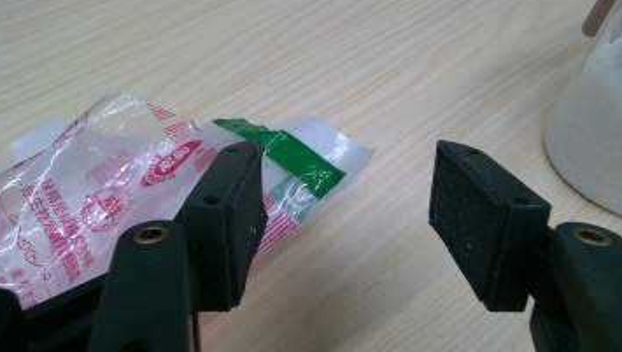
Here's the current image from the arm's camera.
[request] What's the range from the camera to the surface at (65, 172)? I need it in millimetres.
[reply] 151 millimetres
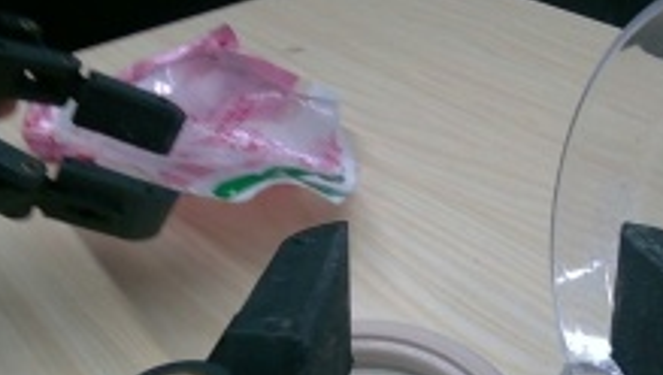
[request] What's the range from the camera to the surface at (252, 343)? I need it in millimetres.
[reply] 71 millimetres
